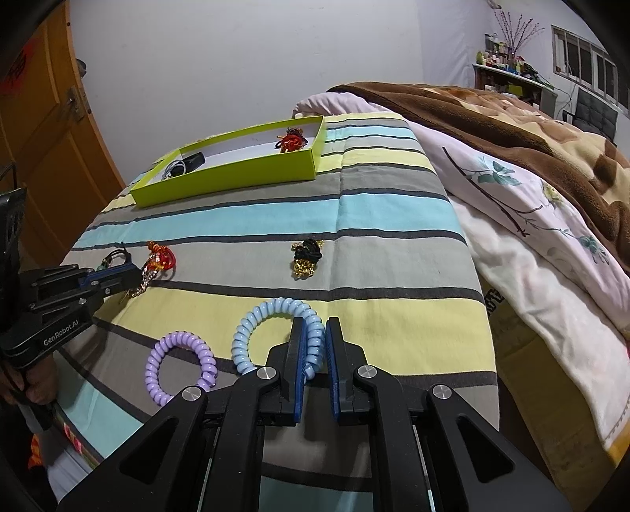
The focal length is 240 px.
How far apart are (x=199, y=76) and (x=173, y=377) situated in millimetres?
1398

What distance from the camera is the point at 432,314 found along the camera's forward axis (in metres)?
0.120

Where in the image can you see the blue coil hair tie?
[276,327]

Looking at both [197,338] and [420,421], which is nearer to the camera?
[420,421]

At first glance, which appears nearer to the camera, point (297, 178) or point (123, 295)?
point (123, 295)

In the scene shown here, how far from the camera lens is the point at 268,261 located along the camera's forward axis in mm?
172

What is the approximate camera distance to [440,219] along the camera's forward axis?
169mm

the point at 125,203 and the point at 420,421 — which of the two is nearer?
the point at 420,421

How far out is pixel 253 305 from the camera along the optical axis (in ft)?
0.487

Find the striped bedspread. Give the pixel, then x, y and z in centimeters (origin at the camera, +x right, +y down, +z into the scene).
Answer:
[394, 205], at (6.6, -4.8, 18.6)

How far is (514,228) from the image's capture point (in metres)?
0.272

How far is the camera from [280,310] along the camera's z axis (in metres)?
0.139

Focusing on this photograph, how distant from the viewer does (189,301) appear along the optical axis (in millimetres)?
158

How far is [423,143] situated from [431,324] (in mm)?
384

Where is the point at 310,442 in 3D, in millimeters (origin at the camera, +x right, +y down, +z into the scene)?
(-1, 80, 88)

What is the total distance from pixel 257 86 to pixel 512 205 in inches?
52.08

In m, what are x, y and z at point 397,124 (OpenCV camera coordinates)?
(0.137, -0.228, 0.331)

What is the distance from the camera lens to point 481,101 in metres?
0.549

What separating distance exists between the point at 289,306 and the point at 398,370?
0.070m
